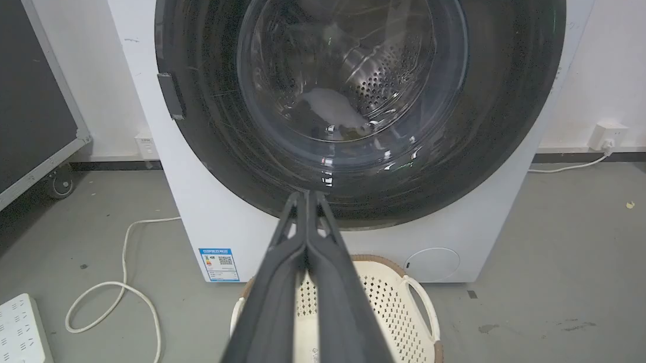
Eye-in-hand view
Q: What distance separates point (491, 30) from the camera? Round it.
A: 33 centimeters.
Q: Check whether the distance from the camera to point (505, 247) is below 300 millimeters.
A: Nope.
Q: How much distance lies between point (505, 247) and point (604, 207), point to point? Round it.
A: 42 centimeters.
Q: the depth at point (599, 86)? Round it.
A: 93 centimeters.
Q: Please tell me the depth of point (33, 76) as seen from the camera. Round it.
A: 81 centimeters.
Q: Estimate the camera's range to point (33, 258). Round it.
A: 76 centimeters.
